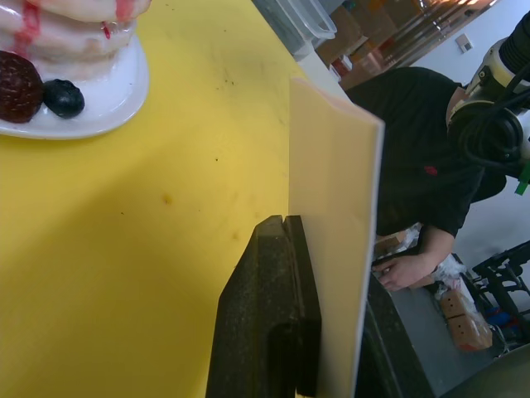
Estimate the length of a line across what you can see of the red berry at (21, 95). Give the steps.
True size ≈ 1.9 cm
Opposite edges: (21, 57), (21, 122)
Apparent size = 122 - 57 = 65 px
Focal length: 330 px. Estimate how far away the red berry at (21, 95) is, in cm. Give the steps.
Distance = focal length * true size / apparent size = 330 * 1.9 / 65 = 9.6 cm
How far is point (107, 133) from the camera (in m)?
0.14
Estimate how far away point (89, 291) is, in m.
0.10
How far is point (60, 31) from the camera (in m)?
0.10
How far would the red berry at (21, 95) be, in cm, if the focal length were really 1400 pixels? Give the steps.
Distance = focal length * true size / apparent size = 1400 * 1.9 / 65 = 40.9 cm
